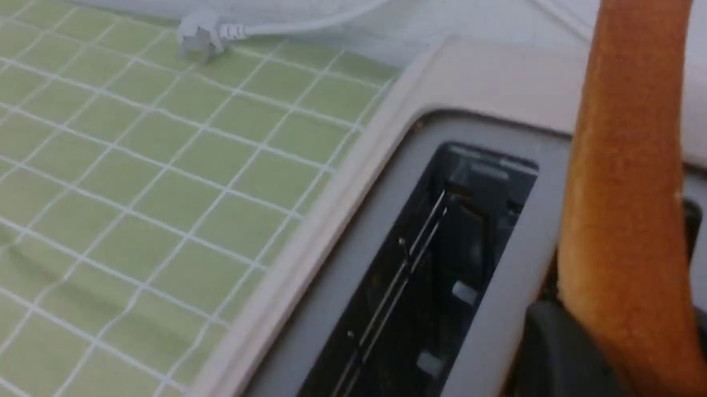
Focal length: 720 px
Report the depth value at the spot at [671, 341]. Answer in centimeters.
9.6
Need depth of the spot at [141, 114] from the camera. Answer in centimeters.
51.9
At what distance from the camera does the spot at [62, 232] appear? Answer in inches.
17.6
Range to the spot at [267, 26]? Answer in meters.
0.554
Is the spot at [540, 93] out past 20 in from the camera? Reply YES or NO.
NO
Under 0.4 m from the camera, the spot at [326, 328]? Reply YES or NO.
YES
